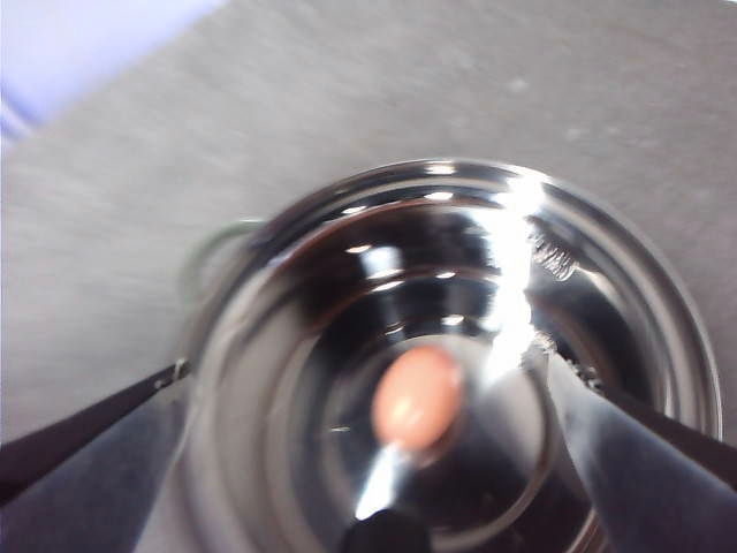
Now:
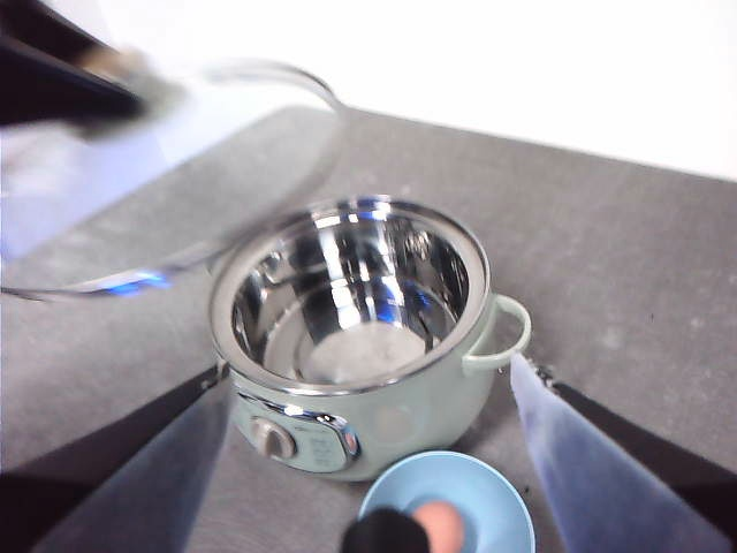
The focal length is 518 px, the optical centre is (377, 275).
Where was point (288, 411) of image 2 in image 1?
out of view
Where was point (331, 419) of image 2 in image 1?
out of view
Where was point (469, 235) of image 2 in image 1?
[681, 296]
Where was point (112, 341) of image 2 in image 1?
[95, 314]
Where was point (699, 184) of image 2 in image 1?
out of view
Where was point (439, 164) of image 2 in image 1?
[575, 39]
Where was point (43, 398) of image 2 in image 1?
[9, 395]
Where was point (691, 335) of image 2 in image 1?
out of view
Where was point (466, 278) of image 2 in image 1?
[666, 393]
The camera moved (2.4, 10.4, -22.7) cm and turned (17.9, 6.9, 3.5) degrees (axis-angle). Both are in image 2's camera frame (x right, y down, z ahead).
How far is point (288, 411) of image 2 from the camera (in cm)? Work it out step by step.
Match in image 1: out of view, so can't triangulate
Depth ≈ 37.0 cm
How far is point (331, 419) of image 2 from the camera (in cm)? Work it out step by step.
Match in image 1: out of view, so can't triangulate
Depth ≈ 36.5 cm
